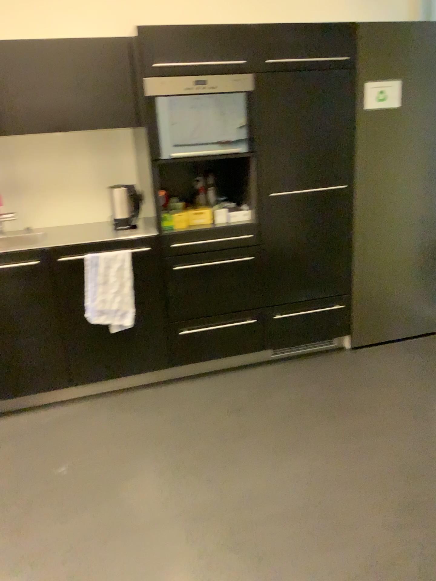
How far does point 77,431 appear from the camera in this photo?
7.95 ft

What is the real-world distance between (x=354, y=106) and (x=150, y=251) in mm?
1386

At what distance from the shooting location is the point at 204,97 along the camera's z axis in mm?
2447

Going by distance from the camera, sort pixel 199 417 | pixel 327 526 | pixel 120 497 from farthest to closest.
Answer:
pixel 199 417, pixel 120 497, pixel 327 526

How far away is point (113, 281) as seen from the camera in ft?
8.27

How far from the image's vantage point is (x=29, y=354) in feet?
8.31

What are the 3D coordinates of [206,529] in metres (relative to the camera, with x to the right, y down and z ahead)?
(-0.04, 0.90, 1.77)

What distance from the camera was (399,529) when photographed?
172 centimetres

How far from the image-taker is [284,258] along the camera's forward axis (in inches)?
111

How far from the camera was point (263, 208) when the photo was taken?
2705mm

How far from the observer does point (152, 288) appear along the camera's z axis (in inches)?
104

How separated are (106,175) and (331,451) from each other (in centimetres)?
203

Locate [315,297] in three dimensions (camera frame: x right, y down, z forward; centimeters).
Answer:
(60, 8, 296)

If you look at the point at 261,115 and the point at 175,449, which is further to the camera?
the point at 261,115

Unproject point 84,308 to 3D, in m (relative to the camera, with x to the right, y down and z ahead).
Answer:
(-0.69, 0.13, 2.51)

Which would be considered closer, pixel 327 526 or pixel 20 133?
pixel 327 526

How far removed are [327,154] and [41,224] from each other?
174 centimetres

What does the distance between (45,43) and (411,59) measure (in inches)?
77.1

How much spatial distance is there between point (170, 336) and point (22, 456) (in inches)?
37.4

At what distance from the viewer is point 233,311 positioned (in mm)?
2816

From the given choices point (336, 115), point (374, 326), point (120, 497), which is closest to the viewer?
point (120, 497)

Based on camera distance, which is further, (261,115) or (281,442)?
(261,115)

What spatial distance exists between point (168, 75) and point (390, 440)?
2.02 metres
